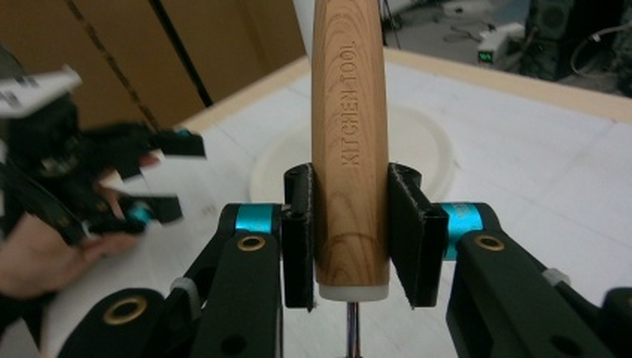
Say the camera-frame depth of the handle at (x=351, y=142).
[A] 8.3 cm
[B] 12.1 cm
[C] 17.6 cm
A
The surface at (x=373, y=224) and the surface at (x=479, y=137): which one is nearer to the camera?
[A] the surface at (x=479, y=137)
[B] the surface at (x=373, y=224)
B
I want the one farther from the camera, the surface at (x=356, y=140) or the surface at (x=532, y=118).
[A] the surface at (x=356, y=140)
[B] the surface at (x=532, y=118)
B
